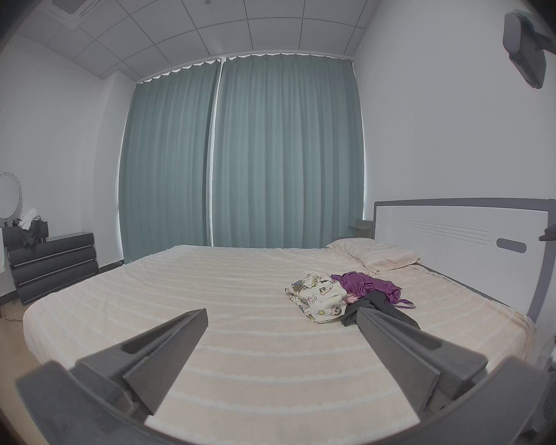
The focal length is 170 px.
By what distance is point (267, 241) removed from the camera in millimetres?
1869

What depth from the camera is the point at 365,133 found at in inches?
65.95

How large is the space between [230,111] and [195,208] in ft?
4.096

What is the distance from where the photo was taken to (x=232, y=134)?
177.4 cm

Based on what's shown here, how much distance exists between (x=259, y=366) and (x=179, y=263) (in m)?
0.951

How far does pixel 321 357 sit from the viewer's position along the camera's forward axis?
334 mm

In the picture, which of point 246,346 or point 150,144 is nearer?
point 246,346

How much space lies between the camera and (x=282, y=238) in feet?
6.114

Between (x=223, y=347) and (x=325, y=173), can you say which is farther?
(x=325, y=173)

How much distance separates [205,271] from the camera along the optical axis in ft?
2.948

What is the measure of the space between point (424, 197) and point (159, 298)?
1.573 metres

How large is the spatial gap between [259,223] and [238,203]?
1.064ft

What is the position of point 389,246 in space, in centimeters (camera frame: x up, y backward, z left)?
(-17.2, -109.9, -84.7)

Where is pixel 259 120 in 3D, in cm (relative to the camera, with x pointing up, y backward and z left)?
(118.6, -175.8, 22.2)

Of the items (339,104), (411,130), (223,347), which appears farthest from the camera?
(339,104)

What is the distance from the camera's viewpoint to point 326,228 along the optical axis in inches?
73.07

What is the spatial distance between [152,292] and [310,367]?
710 mm

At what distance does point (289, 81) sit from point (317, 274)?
7.372ft

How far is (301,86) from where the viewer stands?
5.607ft

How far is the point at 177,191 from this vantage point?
1.832 metres

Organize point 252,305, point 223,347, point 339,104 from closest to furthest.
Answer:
point 223,347 < point 252,305 < point 339,104

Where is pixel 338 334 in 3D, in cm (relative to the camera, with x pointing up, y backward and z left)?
(-33.2, -41.4, -17.9)

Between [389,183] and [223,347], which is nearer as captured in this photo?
[223,347]
